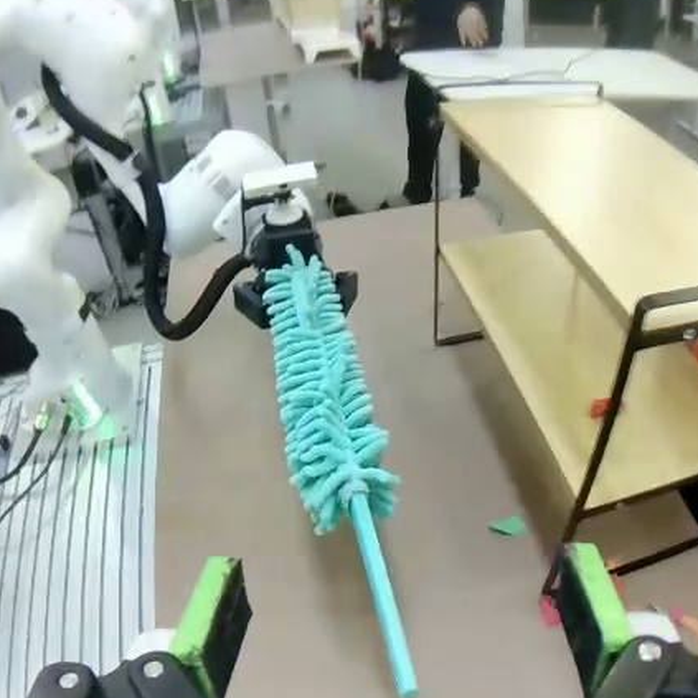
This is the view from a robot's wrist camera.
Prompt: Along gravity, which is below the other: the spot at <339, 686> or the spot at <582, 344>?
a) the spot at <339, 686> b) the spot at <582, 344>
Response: a

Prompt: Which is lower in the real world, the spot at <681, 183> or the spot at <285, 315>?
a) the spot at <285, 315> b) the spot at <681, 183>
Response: a

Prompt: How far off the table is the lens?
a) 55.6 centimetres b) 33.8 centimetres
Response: a

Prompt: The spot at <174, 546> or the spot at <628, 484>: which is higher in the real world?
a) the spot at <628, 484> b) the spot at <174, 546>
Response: a

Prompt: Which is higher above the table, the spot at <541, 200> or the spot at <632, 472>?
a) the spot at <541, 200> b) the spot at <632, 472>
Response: a

